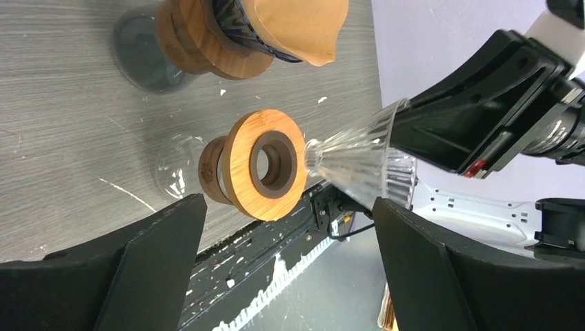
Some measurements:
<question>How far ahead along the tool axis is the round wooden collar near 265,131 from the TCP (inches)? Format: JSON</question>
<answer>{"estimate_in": 4.3}</answer>
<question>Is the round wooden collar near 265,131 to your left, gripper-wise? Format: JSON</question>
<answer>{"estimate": true}</answer>
